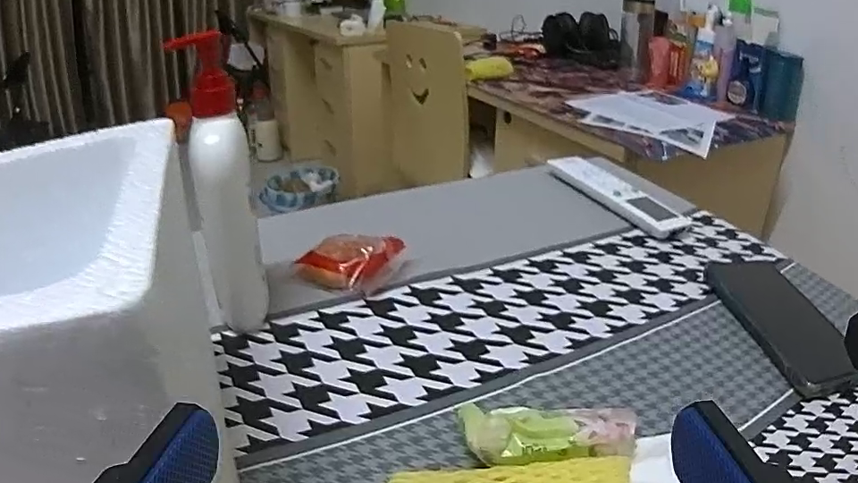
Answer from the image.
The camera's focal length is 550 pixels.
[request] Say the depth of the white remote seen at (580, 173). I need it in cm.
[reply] 59.3 cm.
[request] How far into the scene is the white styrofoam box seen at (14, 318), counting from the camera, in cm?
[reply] 10.8 cm.
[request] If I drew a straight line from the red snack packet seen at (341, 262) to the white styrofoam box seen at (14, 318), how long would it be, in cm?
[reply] 30.3 cm.
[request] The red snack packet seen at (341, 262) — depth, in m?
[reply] 0.409 m.
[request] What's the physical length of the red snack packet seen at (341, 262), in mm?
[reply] 76 mm.
